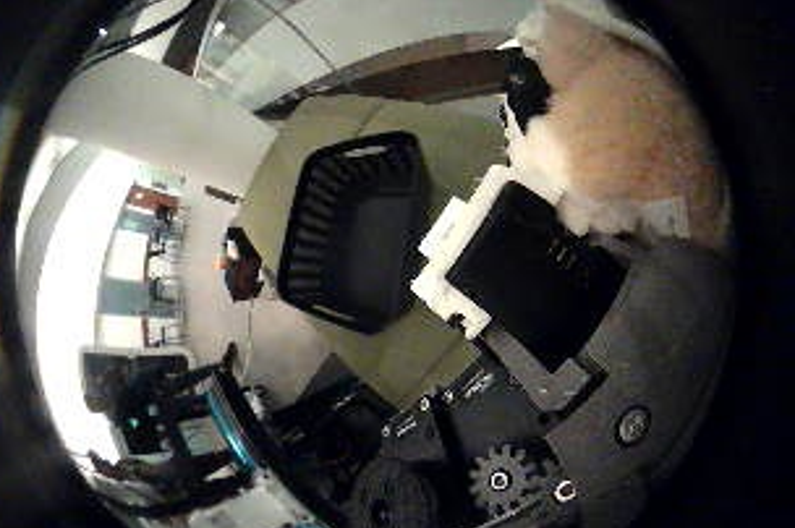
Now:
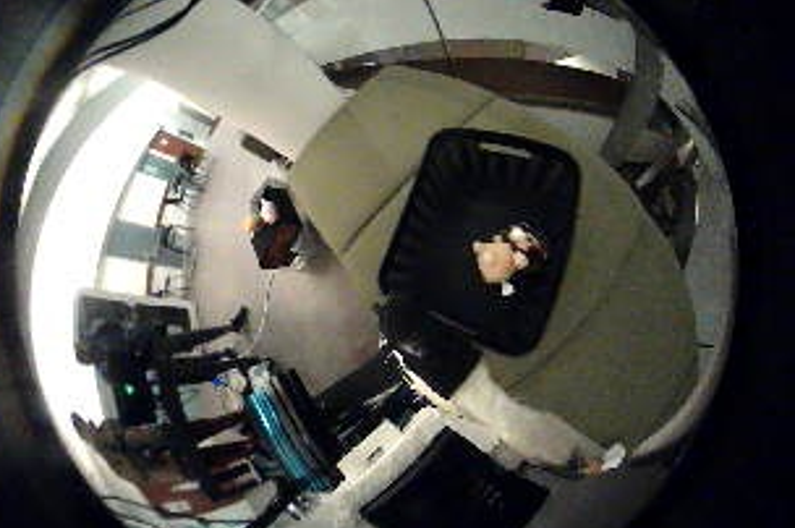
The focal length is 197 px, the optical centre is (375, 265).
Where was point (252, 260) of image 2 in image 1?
[227, 297]
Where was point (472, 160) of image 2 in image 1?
[349, 169]
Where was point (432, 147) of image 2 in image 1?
[308, 168]
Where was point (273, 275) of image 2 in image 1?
[249, 308]
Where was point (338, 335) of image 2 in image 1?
[311, 353]
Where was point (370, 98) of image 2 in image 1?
[290, 131]
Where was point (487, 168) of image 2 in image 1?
[364, 172]
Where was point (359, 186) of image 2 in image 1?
[283, 214]
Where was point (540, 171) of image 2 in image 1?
[403, 157]
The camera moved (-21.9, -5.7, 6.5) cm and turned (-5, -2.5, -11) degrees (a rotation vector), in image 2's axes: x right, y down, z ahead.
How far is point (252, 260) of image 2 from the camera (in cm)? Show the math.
In image 1: (227, 297)
Lens distortion: too large to triangulate
Estimated depth ≈ 175.0 cm
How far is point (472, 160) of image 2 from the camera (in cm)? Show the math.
In image 1: (349, 169)
Lens distortion: too large to triangulate
Estimated depth ≈ 39.8 cm
